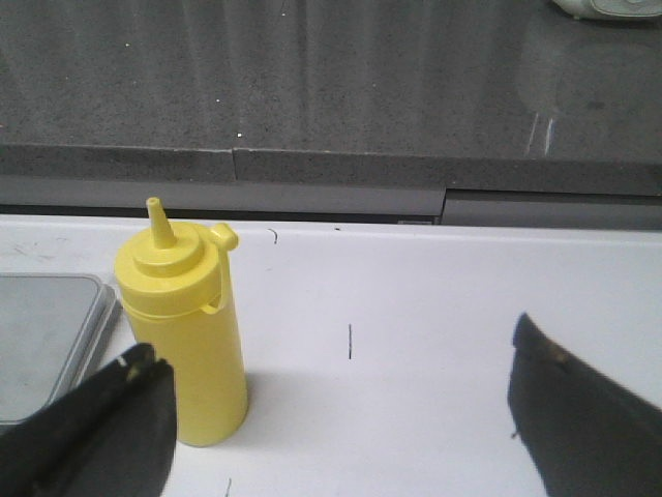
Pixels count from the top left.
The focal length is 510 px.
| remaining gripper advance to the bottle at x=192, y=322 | 15.1cm |
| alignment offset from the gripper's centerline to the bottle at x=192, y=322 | left by 7.9cm, then down by 7.4cm |
